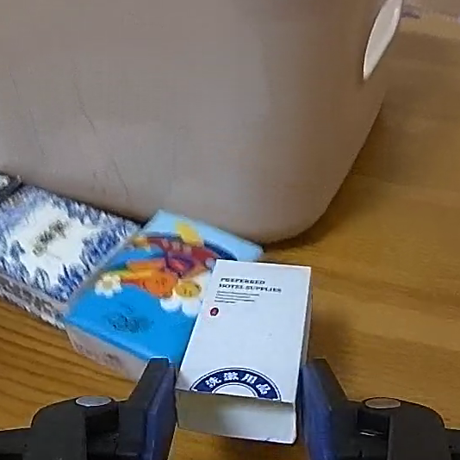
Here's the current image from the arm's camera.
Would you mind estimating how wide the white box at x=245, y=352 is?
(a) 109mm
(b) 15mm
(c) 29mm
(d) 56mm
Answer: (c) 29mm
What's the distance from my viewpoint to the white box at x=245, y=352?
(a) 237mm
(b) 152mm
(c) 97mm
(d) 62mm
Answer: (b) 152mm
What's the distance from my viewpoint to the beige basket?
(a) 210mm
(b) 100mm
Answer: (a) 210mm
